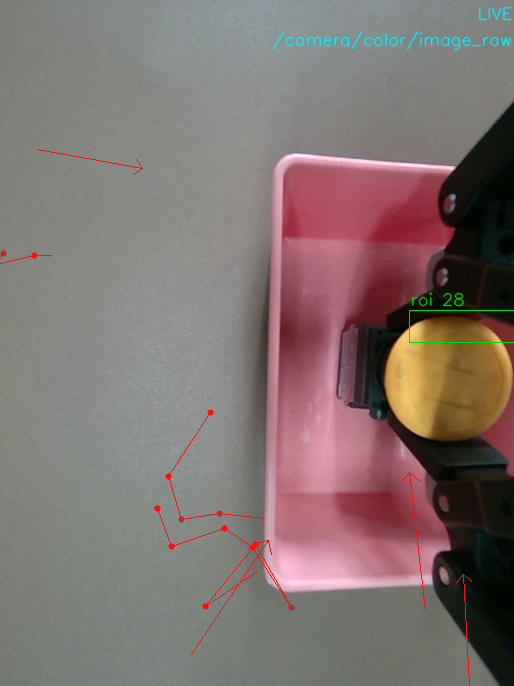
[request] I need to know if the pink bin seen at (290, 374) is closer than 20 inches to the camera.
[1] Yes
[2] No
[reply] 1
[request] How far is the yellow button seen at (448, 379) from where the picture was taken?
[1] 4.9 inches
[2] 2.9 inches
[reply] 1
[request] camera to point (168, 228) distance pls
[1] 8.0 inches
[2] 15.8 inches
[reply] 1
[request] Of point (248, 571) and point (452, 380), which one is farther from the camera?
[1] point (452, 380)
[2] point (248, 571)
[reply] 2
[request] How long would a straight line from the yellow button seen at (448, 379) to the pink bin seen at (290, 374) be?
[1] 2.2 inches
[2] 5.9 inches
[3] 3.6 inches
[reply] 3
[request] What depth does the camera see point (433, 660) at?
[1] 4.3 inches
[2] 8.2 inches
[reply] 2
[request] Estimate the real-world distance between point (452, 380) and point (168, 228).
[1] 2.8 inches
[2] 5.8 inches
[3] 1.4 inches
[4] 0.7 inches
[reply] 2
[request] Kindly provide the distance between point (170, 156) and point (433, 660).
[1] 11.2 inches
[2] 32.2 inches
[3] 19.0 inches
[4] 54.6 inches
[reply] 1
